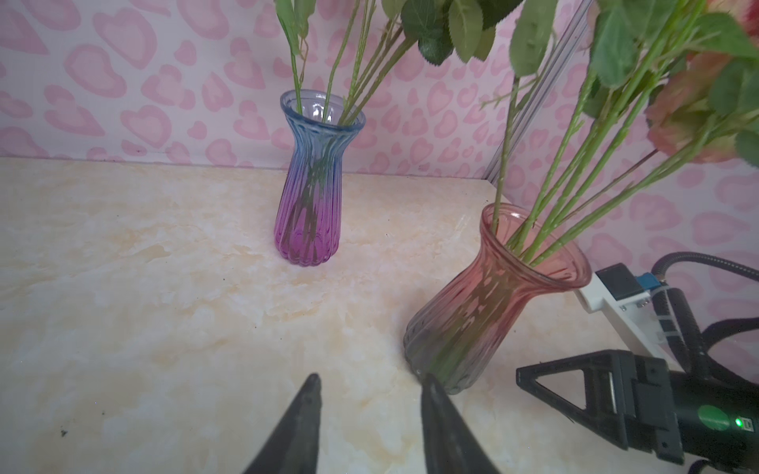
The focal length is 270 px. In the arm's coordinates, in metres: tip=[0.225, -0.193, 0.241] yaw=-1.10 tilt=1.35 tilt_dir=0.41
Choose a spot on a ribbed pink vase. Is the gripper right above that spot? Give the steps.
Ribbed pink vase: at (457, 330)
Spot straight below the gripper: below the picture
Error right in the picture ≈ 0.132 m
Error up in the picture ≈ 0.117 m
Picture right, in the arm's axes = (cos(yaw), sin(yaw)) = (cos(-1.10), sin(-1.10)) = (0.454, -0.891)
Picture up, in the arm's axes = (-sin(yaw), cos(yaw)) = (0.891, 0.454)
Move = error right × picture right + error up × picture up = 0.132 × (0.454, -0.891) + 0.117 × (0.891, 0.454) = (0.164, -0.064) m
Target = tip + move = (0.225, -0.193) + (0.164, -0.064) = (0.389, -0.257) m
Length of the move = √(0.164² + (-0.064)²) = 0.176 m
Lined up (within 0.02 m)? 0.176 ≥ 0.02, so no
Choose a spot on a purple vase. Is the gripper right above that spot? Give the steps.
Purple vase: at (306, 228)
Spot straight below the gripper: below the picture
Error right in the picture ≈ -0.046 m
Error up in the picture ≈ 0.260 m
Picture right, in the arm's axes = (cos(yaw), sin(yaw)) = (cos(-1.10), sin(-1.10)) = (0.454, -0.891)
Picture up, in the arm's axes = (-sin(yaw), cos(yaw)) = (0.891, 0.454)
Move = error right × picture right + error up × picture up = -0.046 × (0.454, -0.891) + 0.260 × (0.891, 0.454) = (0.211, 0.159) m
Target = tip + move = (0.225, -0.193) + (0.211, 0.159) = (0.436, -0.034) m
Length of the move = √(0.211² + 0.159²) = 0.264 m
Lined up (within 0.02 m)? 0.264 ≥ 0.02, so no
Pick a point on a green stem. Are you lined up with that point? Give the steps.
Green stem: at (325, 109)
Spot straight below the gripper: below the picture
Error right in the picture ≈ -0.050 m
Error up in the picture ≈ 0.324 m
Picture right, in the arm's axes = (cos(yaw), sin(yaw)) = (cos(-1.10), sin(-1.10)) = (0.454, -0.891)
Picture up, in the arm's axes = (-sin(yaw), cos(yaw)) = (0.891, 0.454)
Move = error right × picture right + error up × picture up = -0.050 × (0.454, -0.891) + 0.324 × (0.891, 0.454) = (0.266, 0.192) m
Target = tip + move = (0.225, -0.193) + (0.266, 0.192) = (0.491, -0.001) m
Length of the move = √(0.266² + 0.192²) = 0.328 m
Lined up (within 0.02 m)? 0.328 ≥ 0.02, so no
